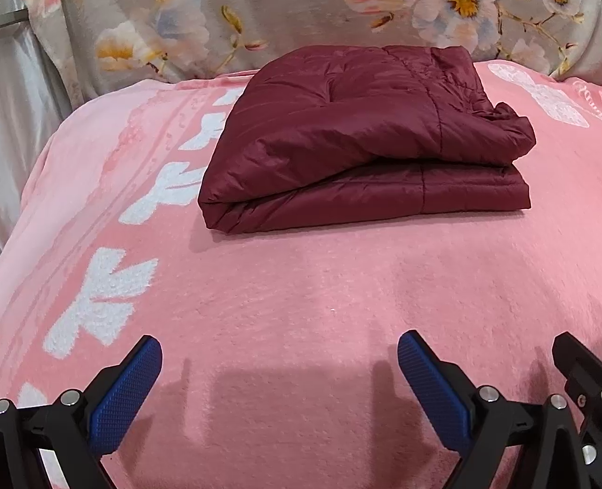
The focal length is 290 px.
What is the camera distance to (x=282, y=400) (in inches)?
4.72

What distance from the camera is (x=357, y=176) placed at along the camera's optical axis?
18.3 cm

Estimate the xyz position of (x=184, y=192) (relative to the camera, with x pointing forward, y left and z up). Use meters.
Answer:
(0.282, 0.121, 0.055)

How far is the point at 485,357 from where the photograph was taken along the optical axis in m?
0.112

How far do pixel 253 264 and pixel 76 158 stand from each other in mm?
422

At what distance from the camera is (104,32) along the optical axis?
0.390 metres

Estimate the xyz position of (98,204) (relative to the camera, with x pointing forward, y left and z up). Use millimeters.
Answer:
(315, 268, 56)

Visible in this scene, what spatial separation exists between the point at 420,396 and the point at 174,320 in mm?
143

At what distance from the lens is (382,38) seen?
0.465 metres

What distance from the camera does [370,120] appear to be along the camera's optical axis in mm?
161

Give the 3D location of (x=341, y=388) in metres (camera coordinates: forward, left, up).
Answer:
(0.120, -0.020, -0.065)

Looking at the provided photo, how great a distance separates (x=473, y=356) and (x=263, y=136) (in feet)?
0.573

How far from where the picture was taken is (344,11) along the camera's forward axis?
1.356 feet

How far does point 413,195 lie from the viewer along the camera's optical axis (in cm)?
17.7

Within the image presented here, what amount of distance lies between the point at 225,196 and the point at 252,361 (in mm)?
105

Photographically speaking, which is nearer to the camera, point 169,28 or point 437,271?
point 437,271

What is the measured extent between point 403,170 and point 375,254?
2.26 inches

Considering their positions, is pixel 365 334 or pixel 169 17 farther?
pixel 169 17

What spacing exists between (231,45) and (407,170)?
0.516m

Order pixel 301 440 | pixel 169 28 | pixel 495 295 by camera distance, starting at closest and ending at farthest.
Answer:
pixel 301 440, pixel 495 295, pixel 169 28

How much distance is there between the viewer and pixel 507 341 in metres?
0.114

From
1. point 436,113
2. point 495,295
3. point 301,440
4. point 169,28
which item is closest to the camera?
point 301,440

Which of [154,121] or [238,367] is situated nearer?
[238,367]
